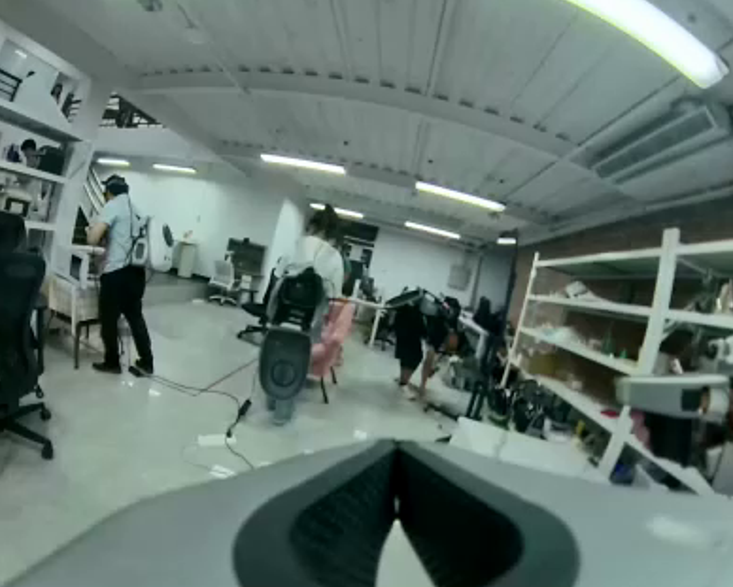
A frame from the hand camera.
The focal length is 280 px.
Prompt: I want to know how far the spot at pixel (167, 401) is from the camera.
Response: I'd estimate 1.831 m.

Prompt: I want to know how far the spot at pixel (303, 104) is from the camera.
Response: I'd estimate 3.001 m.

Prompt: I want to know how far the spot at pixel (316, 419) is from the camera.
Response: I'd estimate 2.157 m.

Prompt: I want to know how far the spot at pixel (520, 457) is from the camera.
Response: I'd estimate 1.399 m.

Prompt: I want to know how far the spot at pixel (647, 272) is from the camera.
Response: I'd estimate 1.959 m.

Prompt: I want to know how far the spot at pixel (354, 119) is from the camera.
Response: I'd estimate 3.157 m.

